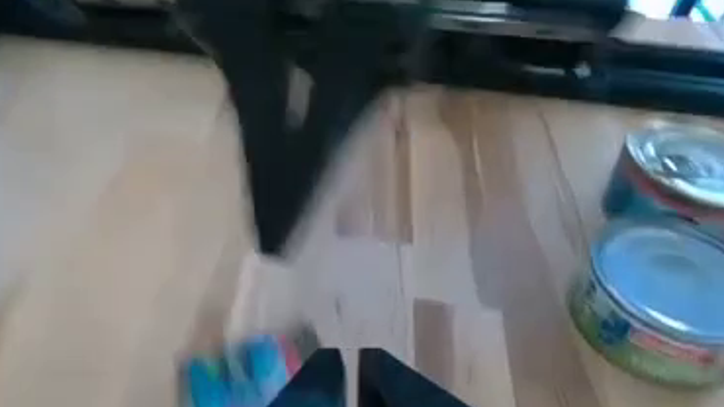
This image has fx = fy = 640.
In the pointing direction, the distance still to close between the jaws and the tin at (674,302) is 6.4 inches.
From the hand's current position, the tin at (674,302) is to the right.
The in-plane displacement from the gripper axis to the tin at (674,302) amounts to 6.2 inches to the right and 2.3 inches down.
